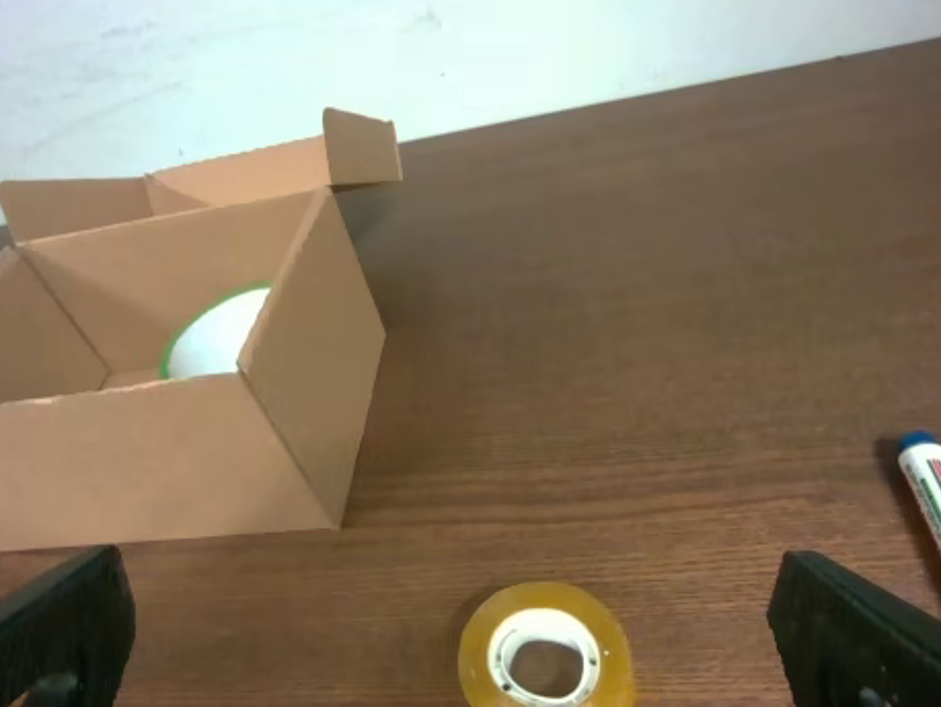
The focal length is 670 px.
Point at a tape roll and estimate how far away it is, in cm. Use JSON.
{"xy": [537, 613], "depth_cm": 22.8}
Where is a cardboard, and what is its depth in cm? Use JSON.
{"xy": [21, 418], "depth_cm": 25.5}
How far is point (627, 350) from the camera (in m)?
0.341
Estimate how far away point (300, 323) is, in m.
0.283
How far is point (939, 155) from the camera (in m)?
0.406
